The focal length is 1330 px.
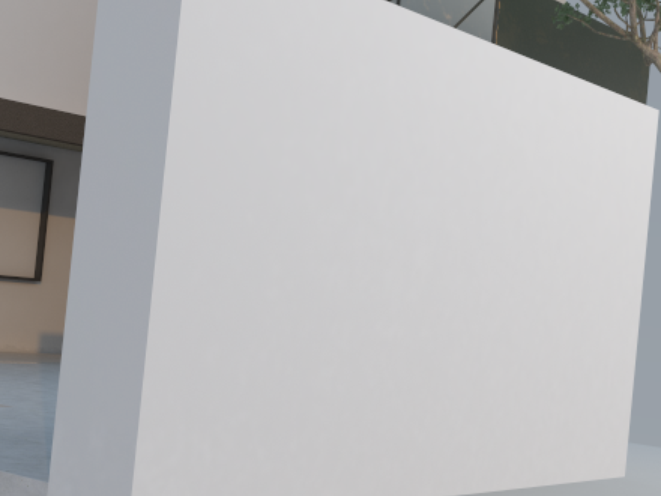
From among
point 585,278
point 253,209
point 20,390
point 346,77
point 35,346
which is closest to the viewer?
point 253,209

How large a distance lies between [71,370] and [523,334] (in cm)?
283

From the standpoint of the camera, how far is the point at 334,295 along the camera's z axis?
5992 millimetres

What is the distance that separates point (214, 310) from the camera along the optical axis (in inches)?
213

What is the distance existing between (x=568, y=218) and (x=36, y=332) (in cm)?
807

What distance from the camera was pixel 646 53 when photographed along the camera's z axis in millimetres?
10404

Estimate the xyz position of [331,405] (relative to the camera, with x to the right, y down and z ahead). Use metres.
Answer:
(0.01, 0.71, 6.02)

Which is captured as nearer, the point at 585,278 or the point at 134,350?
the point at 134,350

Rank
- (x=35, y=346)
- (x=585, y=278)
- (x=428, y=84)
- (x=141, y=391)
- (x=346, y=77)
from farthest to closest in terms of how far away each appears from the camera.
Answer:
(x=35, y=346)
(x=585, y=278)
(x=428, y=84)
(x=346, y=77)
(x=141, y=391)

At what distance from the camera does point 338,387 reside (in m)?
6.05

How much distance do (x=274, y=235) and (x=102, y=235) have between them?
0.74 meters

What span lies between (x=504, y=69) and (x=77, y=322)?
2.79 meters

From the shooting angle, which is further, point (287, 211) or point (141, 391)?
point (287, 211)

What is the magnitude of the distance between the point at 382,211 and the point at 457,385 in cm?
113

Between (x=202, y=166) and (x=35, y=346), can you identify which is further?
(x=35, y=346)

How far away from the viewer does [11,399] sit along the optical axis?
8.61 meters

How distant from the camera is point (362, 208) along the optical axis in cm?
612

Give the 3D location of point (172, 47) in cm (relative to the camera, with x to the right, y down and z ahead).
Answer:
(-61, -77, 519)

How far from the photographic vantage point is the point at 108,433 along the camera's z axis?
5.22 meters

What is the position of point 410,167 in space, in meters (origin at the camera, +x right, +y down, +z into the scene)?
(0.39, -0.39, 6.39)

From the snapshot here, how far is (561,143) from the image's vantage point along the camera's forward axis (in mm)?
7488

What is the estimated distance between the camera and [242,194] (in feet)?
18.0

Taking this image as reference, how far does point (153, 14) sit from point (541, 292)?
10.1ft
